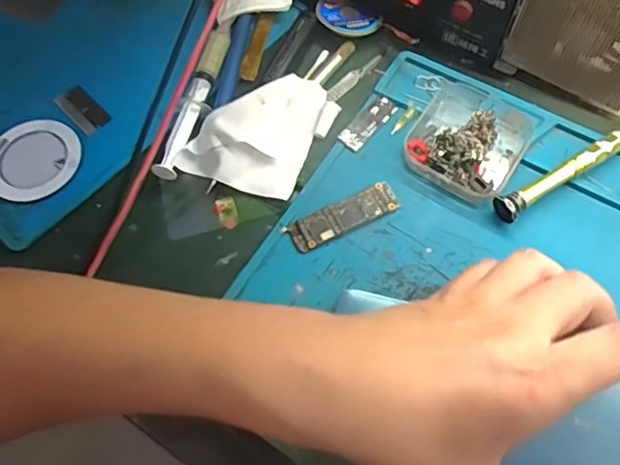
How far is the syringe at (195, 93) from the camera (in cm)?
37.5
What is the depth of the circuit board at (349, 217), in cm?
33.7
